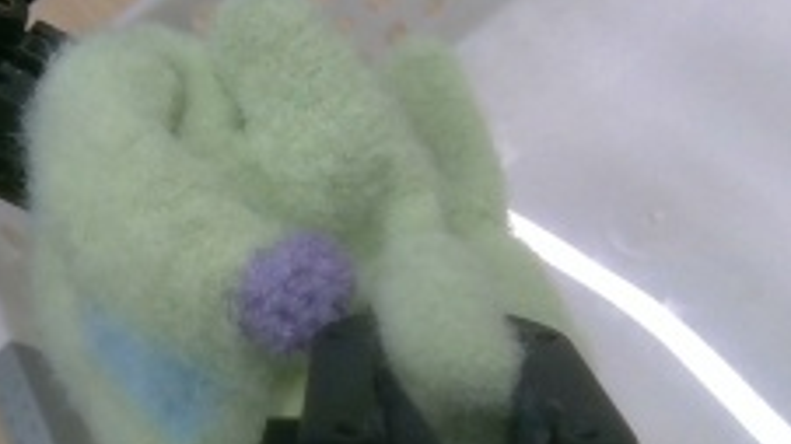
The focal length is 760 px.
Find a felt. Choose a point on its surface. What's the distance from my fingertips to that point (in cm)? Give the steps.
Where the fingertips would meet: at (422, 383), depth ≈ 11.2 cm
Felt: at (267, 176), depth ≈ 9.4 cm
Ahead = object depth − fingertip depth = 9.4 − 11.2 = -1.8 cm
Right of the fingertips ≈ -2.0 cm
Down from the fingertips ≈ -2.7 cm
Distance = √(ahead² + right² + down²) = √((-1.8)² + (-2.0)² + (-2.7)²) = 3.8 cm
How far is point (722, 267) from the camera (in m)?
0.199
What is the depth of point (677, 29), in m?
0.229
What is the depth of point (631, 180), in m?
0.217
